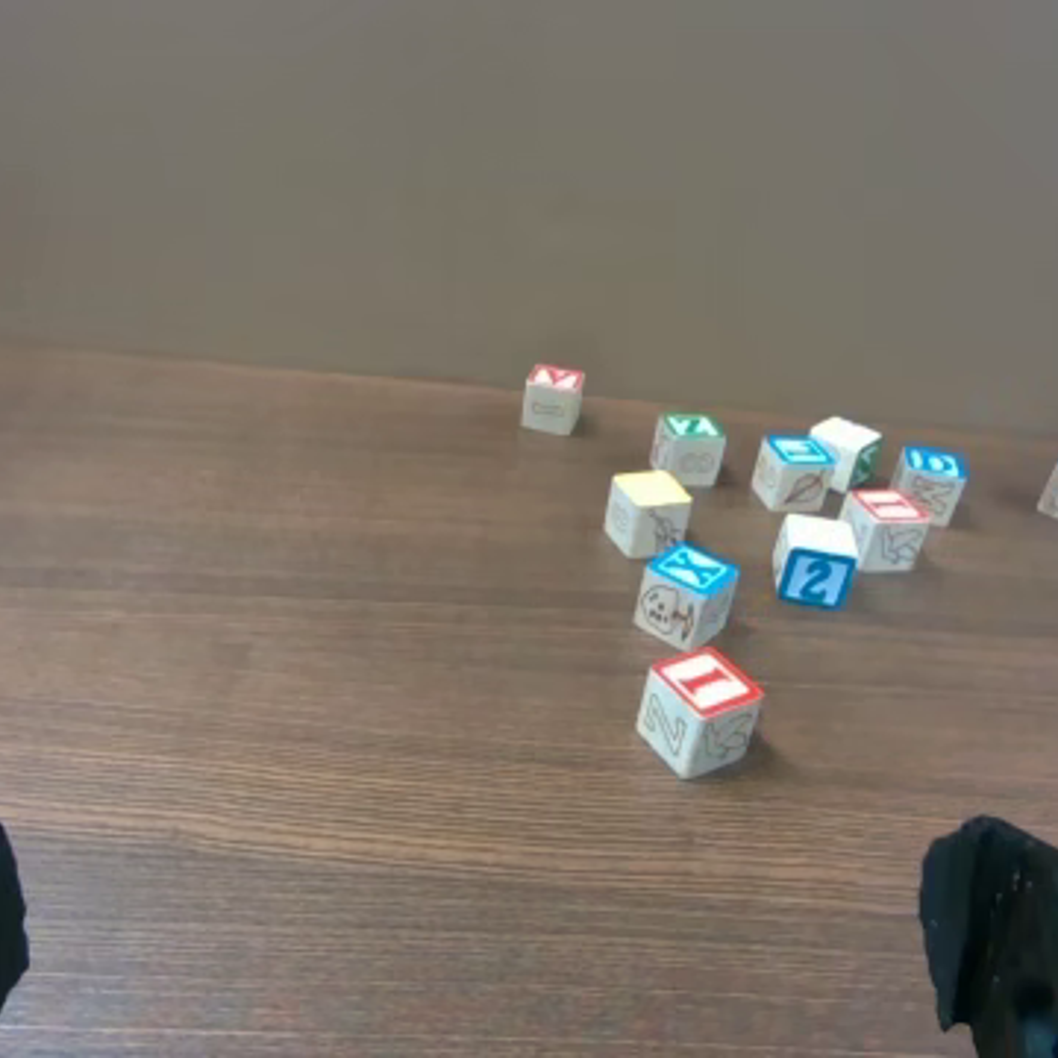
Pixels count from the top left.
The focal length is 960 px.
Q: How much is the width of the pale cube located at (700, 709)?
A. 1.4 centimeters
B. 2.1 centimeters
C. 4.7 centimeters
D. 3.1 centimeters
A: C. 4.7 centimeters
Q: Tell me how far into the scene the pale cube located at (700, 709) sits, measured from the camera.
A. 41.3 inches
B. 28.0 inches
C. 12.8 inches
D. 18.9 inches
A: C. 12.8 inches
